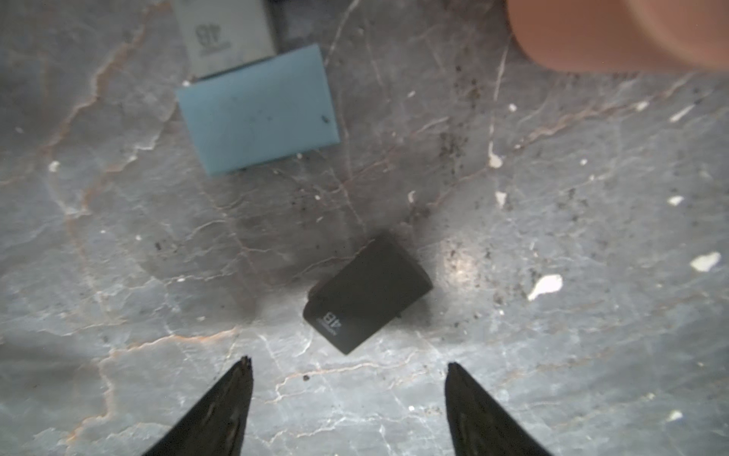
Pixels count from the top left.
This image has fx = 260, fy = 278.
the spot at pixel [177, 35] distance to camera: 8.1 centimetres
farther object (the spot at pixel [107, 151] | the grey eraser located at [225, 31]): The spot at pixel [107, 151]
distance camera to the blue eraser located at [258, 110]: 7.8 centimetres
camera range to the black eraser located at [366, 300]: 9.7 centimetres
